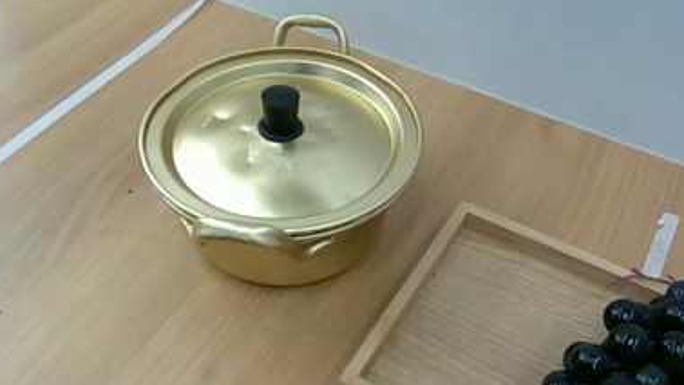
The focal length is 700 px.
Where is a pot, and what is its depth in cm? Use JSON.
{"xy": [281, 150], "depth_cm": 40.9}
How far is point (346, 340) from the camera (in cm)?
41.9
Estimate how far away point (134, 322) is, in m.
0.420
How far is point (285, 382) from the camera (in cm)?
39.9
